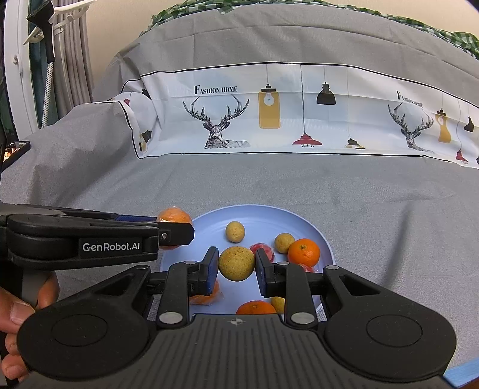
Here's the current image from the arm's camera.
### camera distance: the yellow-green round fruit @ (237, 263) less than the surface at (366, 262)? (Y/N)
Y

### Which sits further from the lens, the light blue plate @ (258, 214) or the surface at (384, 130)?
surface at (384, 130)

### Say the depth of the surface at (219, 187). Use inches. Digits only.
16.6

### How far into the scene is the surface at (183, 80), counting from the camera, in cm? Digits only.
59.4

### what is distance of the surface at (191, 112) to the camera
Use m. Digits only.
0.619

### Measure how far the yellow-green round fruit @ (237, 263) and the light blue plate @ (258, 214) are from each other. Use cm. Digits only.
19.9

